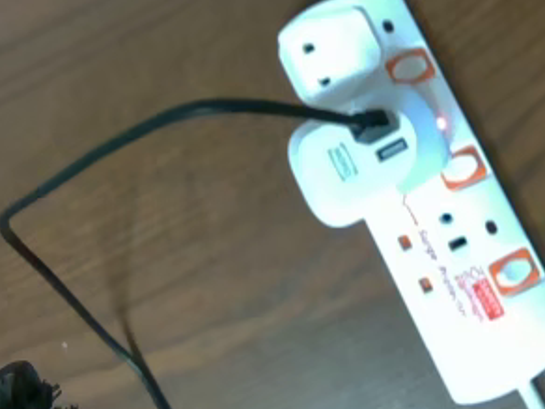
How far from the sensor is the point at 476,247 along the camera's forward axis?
0.915ft

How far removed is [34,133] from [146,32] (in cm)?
9.5

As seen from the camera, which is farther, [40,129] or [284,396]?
[40,129]

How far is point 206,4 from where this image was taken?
13.70 inches

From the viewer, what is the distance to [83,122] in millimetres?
374

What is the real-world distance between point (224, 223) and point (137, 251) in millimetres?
57

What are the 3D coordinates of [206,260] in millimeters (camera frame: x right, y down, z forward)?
(-36, 31, 351)

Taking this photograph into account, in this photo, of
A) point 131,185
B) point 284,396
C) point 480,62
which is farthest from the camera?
point 131,185

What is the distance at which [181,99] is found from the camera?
35.4 cm

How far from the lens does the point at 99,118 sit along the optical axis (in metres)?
0.371

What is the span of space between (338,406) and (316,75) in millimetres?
175

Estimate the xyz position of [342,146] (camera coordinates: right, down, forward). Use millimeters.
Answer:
(31, -26, 263)

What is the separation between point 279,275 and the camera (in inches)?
13.27

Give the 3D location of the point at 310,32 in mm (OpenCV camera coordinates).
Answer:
(19, -85, 296)

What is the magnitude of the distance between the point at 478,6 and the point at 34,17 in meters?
0.268

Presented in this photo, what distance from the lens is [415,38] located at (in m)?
0.290

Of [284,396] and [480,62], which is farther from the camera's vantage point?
[284,396]

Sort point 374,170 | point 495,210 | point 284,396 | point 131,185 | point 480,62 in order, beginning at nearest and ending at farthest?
point 374,170 < point 495,210 < point 480,62 < point 284,396 < point 131,185

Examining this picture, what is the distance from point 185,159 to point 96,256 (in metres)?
0.081

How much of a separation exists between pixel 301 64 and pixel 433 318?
0.140 m

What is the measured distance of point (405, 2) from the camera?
0.312 metres

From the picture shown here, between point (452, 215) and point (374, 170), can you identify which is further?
point (452, 215)

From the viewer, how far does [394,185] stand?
25.7cm
